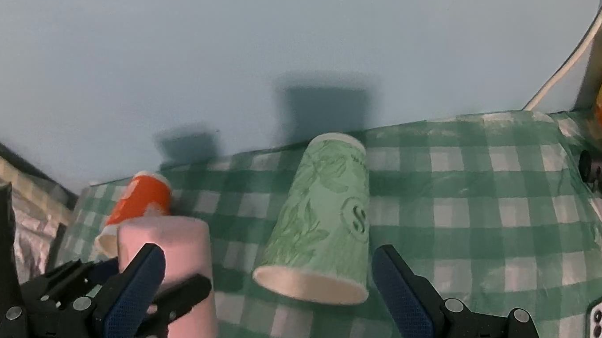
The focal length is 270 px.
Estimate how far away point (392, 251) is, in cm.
9.8
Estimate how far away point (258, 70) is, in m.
0.243
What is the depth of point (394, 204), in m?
0.235
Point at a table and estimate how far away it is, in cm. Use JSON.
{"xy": [479, 223], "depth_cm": 18.7}
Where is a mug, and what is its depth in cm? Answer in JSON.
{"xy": [184, 249], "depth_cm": 16.4}
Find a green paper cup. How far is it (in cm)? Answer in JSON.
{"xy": [322, 223], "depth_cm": 17.5}
